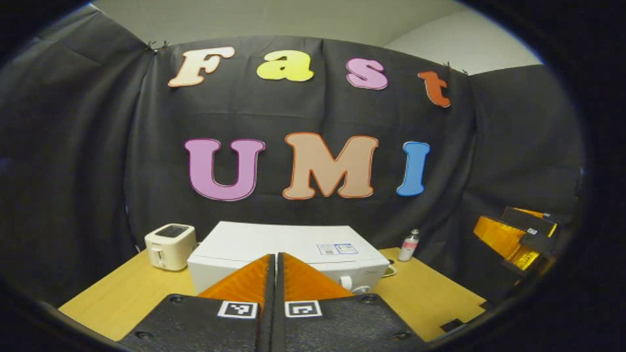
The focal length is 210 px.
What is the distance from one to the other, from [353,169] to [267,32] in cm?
95.1

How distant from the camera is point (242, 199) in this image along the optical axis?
2.235 feet

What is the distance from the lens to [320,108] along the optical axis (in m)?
0.689

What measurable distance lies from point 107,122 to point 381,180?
1.077 metres

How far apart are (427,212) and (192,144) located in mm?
951

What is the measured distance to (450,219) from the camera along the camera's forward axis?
0.759 m

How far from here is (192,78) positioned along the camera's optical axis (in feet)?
1.928

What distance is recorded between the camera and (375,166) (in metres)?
0.747

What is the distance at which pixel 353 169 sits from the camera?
0.724m

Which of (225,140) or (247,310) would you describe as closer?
(247,310)

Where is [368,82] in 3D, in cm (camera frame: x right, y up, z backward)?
(22.5, 39.9, -71.1)

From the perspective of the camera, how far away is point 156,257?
1.282ft

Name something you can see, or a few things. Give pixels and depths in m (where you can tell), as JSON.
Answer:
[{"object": "wooden table", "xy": [129, 292], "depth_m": 0.253}, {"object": "white microwave", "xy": [287, 244]}, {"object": "small bottle", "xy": [408, 245], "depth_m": 0.640}, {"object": "cream toaster", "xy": [171, 246], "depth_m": 0.403}]

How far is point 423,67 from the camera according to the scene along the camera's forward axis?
2.446 ft

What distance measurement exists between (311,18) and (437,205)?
130.5 centimetres

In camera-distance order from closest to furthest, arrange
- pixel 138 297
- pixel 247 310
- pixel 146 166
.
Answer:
pixel 247 310 < pixel 138 297 < pixel 146 166

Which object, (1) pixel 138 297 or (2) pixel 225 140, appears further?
(2) pixel 225 140

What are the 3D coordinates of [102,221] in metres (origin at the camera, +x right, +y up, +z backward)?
(-0.783, -0.206, -0.470)
